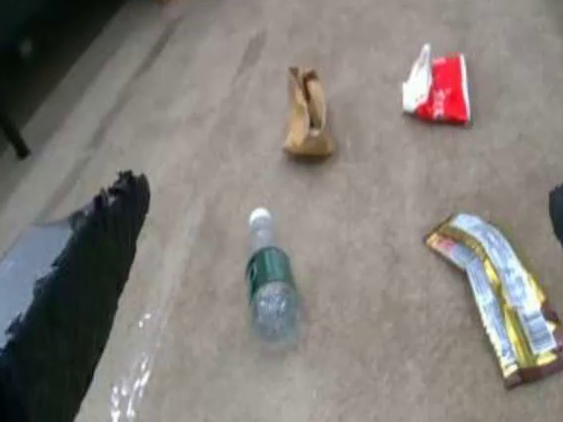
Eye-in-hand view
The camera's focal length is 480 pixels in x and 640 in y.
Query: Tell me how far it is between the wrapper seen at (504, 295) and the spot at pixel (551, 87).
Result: 35.2 centimetres
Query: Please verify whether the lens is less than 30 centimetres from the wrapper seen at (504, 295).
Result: No
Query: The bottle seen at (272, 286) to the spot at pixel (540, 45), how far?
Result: 57.4 centimetres
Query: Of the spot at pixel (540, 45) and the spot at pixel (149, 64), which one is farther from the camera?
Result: The spot at pixel (149, 64)
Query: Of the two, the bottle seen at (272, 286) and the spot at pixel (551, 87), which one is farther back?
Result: The spot at pixel (551, 87)
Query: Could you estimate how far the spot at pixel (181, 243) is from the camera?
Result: 77.4 centimetres
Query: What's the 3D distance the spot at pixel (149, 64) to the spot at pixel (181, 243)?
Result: 65.2 centimetres
